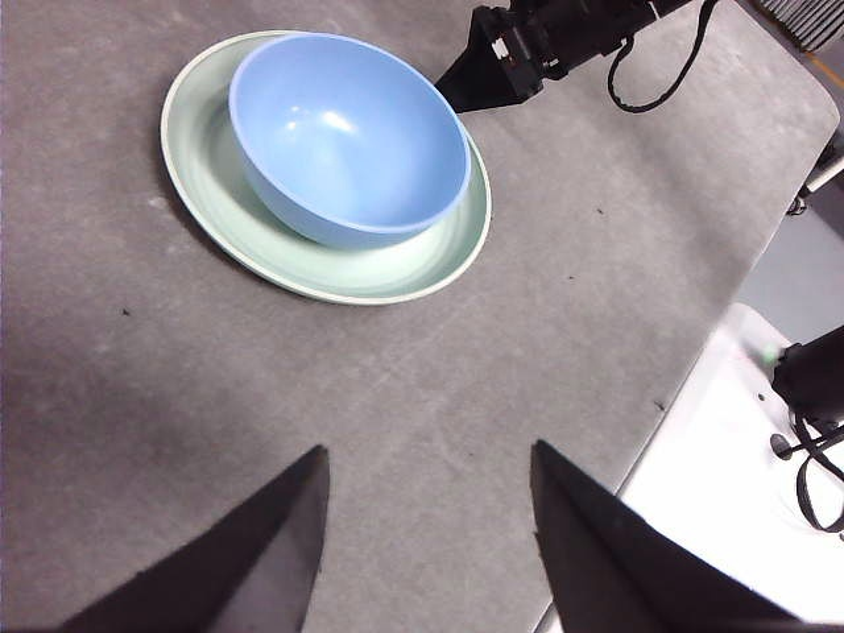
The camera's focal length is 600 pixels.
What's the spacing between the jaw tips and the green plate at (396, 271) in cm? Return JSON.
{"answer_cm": 25.1}
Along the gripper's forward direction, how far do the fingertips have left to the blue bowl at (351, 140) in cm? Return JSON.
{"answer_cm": 30.7}
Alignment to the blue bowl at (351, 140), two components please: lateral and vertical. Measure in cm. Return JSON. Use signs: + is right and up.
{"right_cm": -5.4, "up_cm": 4.2}
